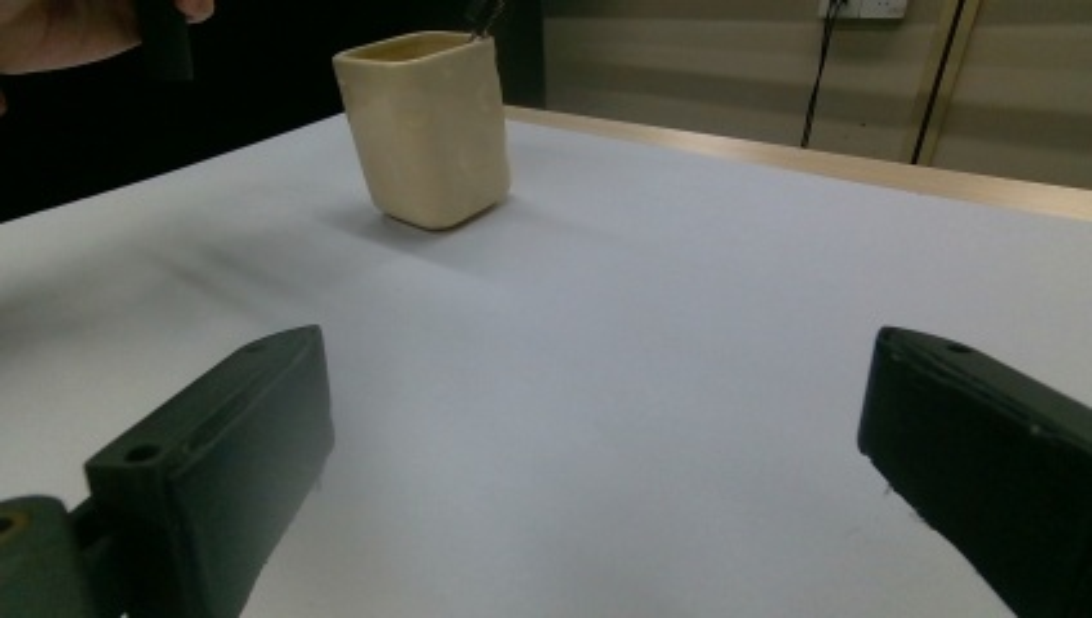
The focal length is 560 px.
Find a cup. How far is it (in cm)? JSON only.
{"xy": [426, 127], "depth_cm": 33.2}
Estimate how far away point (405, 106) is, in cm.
32.5
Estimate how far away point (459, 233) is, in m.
0.374
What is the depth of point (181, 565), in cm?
5.7
